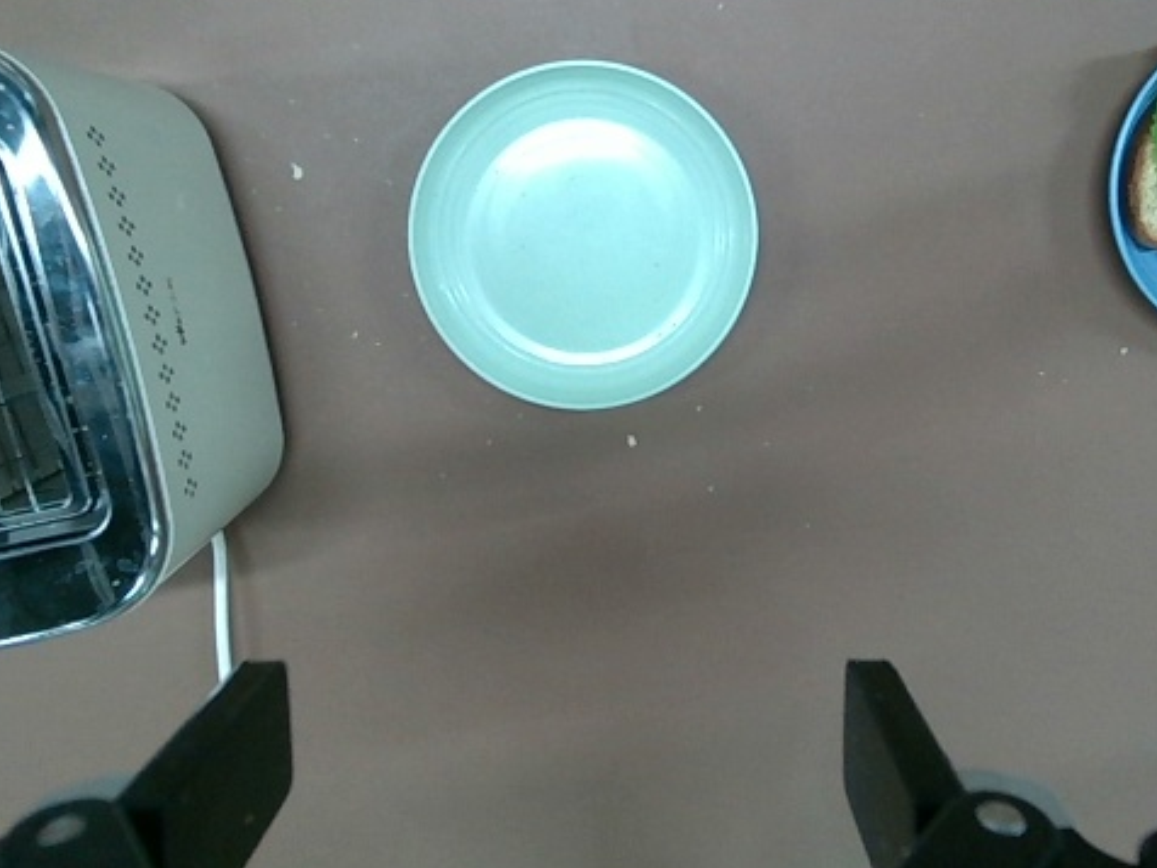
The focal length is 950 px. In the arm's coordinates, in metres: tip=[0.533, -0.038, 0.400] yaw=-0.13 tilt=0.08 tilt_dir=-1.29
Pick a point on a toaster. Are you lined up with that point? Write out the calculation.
Toaster: at (47, 251)
Going straight down, the gripper lands at: (591, 321)
Error right in the picture ≈ -0.212 m
Error up in the picture ≈ 0.061 m
Picture right, in the arm's axes = (cos(yaw), sin(yaw)) = (cos(-0.13), sin(-0.13)) = (0.992, -0.130)
Picture up, in the arm's axes = (-sin(yaw), cos(yaw)) = (0.130, 0.992)
Move = error right × picture right + error up × picture up = -0.212 × (0.992, -0.130) + 0.061 × (0.130, 0.992) = (-0.202, 0.088) m
Target = tip + move = (0.533, -0.038) + (-0.202, 0.088) = (0.331, 0.050) m
Length of the move = √((-0.202)² + 0.088²) = 0.220 m
Lined up (within 0.02 m)? 0.220 ≥ 0.02, so no
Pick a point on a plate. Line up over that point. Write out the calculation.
Plate: at (582, 239)
Going straight down, the gripper lands at: (591, 321)
Error right in the picture ≈ -0.004 m
Error up in the picture ≈ 0.049 m
Picture right, in the arm's axes = (cos(yaw), sin(yaw)) = (cos(-0.13), sin(-0.13)) = (0.992, -0.130)
Picture up, in the arm's axes = (-sin(yaw), cos(yaw)) = (0.130, 0.992)
Move = error right × picture right + error up × picture up = -0.004 × (0.992, -0.130) + 0.049 × (0.130, 0.992) = (0.002, 0.049) m
Target = tip + move = (0.533, -0.038) + (0.002, 0.049) = (0.535, 0.011) m
Length of the move = √(0.002² + 0.049²) = 0.049 m
Lined up before the move (within 0.02 m)? 0.049 ≥ 0.02, so no
